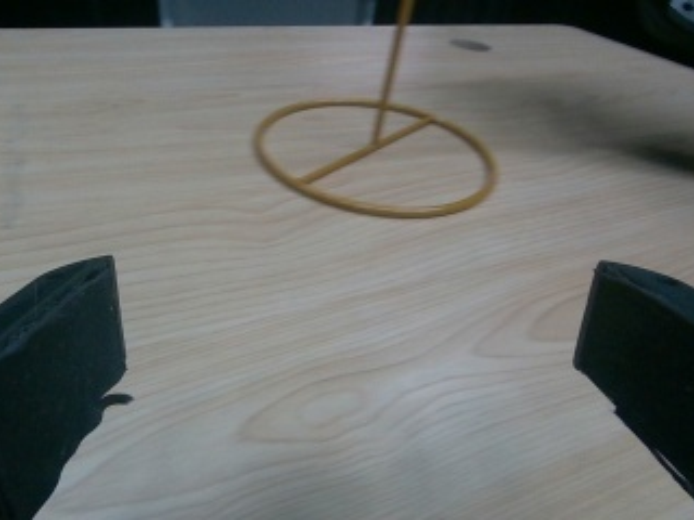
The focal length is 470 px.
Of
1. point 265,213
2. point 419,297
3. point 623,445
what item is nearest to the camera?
point 623,445

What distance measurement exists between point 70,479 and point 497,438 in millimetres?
133

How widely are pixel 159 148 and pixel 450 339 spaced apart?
0.21 metres

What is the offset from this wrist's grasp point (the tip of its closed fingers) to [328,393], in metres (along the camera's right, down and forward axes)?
(-0.007, 0.040, 0.051)

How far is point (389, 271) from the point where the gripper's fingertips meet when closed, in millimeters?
109

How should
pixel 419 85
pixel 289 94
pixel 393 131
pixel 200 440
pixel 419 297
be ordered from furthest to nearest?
pixel 419 85 > pixel 289 94 > pixel 393 131 > pixel 419 297 > pixel 200 440

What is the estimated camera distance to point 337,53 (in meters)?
0.48

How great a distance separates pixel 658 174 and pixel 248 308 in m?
0.31

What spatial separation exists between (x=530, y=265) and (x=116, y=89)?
0.31 metres

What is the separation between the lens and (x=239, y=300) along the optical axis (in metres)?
0.19

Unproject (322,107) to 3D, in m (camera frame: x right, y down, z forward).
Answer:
(-0.020, -0.119, 0.364)

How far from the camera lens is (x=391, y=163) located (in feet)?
1.00

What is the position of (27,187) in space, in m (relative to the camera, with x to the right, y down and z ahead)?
(-0.168, -0.038, 0.231)

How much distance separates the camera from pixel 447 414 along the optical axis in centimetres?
16.4

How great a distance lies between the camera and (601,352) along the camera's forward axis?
8.9 cm

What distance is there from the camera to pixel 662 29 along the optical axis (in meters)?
0.33

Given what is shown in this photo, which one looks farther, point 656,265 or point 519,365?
point 656,265

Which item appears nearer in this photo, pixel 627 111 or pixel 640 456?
pixel 640 456

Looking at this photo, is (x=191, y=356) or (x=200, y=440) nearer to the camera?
(x=200, y=440)

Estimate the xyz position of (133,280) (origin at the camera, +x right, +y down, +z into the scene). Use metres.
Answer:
(-0.091, 0.009, 0.192)

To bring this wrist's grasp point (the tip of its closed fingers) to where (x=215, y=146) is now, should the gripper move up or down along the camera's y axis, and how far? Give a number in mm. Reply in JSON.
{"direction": "up", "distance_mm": 79}

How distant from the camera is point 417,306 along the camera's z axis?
0.670 feet

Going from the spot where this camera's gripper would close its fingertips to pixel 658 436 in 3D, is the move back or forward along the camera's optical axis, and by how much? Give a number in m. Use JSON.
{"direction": "back", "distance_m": 0.034}

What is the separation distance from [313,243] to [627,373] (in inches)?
6.32

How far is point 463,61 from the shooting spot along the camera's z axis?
51.2 centimetres

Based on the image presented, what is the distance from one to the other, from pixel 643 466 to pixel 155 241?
0.677 feet

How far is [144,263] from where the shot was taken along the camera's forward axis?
0.20 meters
